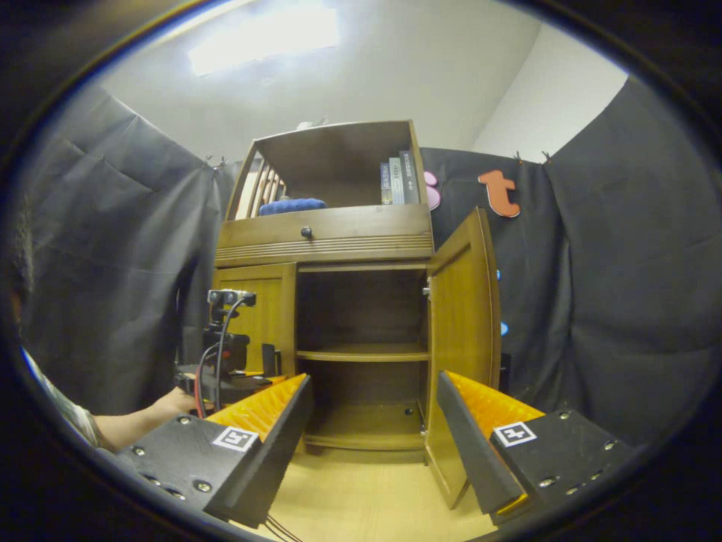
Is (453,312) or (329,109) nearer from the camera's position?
(453,312)

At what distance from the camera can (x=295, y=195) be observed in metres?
1.095

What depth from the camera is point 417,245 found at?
1.721 ft

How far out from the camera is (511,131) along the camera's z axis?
154.3 cm

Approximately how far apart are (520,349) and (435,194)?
0.874 meters

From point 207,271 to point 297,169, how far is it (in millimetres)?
670

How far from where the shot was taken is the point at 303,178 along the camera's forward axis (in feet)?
3.480

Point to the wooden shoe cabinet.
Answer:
[326, 237]

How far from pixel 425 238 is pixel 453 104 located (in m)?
2.545

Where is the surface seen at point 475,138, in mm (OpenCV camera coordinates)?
(1424, -1931, 2377)

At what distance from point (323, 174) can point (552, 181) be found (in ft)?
4.092

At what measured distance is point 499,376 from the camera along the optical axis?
17.8cm

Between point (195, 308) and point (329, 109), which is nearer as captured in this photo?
point (195, 308)

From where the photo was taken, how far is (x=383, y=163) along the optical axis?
0.779 m

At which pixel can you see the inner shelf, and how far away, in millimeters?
(362, 353), 540 millimeters

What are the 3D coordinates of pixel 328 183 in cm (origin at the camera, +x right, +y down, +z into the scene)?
(-16.2, -48.4, 109.9)

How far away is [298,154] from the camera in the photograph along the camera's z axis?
0.900 metres

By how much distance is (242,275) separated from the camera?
0.557m

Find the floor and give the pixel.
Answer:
(371, 497)
